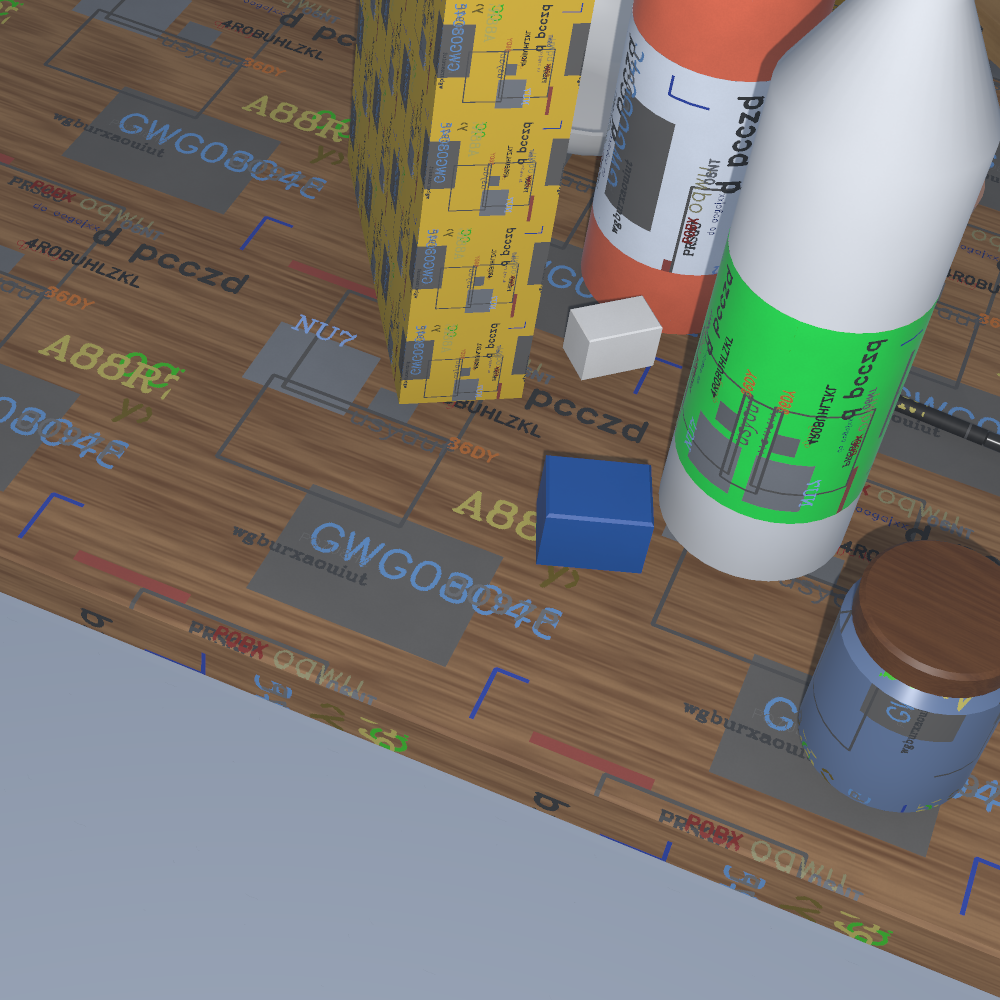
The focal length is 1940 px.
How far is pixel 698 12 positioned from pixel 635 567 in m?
0.242

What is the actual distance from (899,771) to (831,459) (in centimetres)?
13.3

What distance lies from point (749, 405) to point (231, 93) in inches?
15.74

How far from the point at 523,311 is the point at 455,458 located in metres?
0.075

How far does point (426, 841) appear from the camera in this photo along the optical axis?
5.476 feet

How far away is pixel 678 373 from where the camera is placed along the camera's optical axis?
951 millimetres

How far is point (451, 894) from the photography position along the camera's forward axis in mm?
1638

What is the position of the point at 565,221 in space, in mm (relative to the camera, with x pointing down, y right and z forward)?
(-146, 34, 1016)

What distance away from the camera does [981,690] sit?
73.4 centimetres

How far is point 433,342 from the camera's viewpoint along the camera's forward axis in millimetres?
887

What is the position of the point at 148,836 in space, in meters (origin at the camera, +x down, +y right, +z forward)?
(0.285, -0.297, 1.640)

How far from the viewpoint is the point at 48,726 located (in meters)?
1.699

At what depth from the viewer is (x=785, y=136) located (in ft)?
2.340

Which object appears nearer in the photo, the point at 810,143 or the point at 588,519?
the point at 810,143

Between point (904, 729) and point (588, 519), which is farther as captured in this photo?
point (588, 519)

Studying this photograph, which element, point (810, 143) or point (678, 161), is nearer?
point (810, 143)

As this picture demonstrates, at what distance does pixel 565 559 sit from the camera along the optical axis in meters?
0.856
